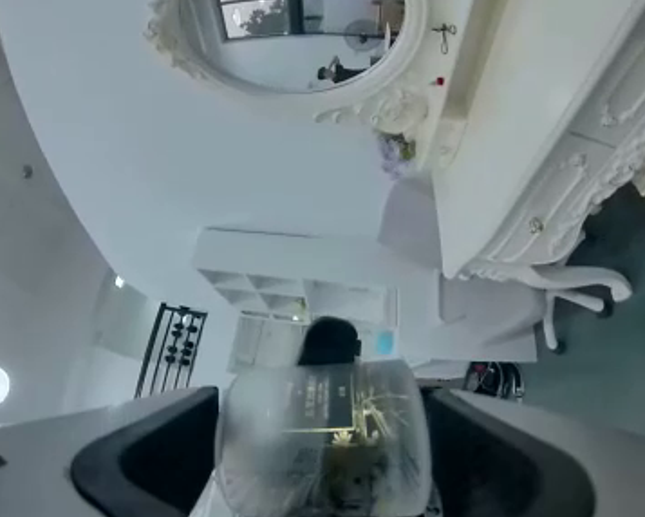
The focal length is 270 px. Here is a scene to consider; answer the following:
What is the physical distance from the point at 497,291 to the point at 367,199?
628mm

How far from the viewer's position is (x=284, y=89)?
725mm

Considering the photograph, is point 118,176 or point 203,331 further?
point 203,331

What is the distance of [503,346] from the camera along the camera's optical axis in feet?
3.67

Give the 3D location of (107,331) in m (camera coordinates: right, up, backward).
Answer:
(-3.123, -1.061, -3.272)

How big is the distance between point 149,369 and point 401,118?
376.0 centimetres

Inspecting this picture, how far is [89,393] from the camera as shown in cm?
289.0

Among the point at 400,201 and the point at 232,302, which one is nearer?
the point at 400,201

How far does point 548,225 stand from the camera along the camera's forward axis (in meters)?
0.46

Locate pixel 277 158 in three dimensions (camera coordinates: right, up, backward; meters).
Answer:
(-0.165, 0.369, -0.961)

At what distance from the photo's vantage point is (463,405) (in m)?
0.09

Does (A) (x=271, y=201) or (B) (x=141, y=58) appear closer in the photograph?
(B) (x=141, y=58)

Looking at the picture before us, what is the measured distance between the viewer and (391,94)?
663mm

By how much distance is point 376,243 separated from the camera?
4.542ft

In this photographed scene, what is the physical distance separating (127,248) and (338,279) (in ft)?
5.49

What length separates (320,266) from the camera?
4.401 ft

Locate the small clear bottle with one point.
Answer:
(324, 445)

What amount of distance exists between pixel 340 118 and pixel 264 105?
22.5 centimetres
